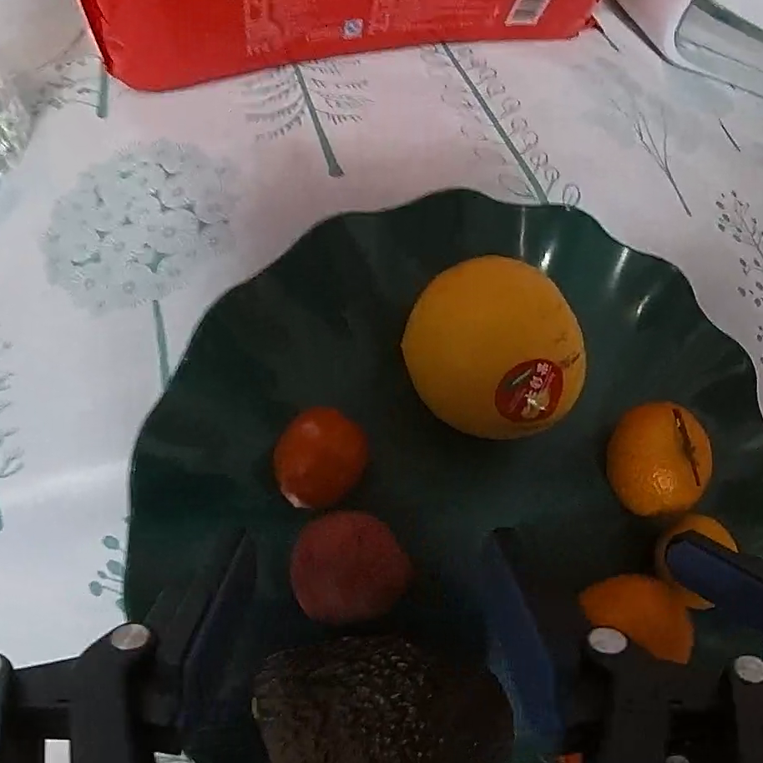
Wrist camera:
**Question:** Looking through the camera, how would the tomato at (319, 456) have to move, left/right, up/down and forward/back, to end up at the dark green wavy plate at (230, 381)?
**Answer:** Left 2.8 cm, up 2.2 cm, forward 1.0 cm.

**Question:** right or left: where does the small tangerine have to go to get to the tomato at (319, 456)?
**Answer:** Left.

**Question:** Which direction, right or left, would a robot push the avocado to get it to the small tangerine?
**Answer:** Right.

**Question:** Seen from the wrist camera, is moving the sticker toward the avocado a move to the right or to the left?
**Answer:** Left.

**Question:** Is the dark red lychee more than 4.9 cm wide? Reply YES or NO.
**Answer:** NO.

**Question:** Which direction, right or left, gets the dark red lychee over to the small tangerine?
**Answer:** Right.

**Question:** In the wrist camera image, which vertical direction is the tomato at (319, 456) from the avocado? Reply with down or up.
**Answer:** Up.

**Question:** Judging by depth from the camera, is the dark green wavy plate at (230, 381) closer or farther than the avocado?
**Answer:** Farther.

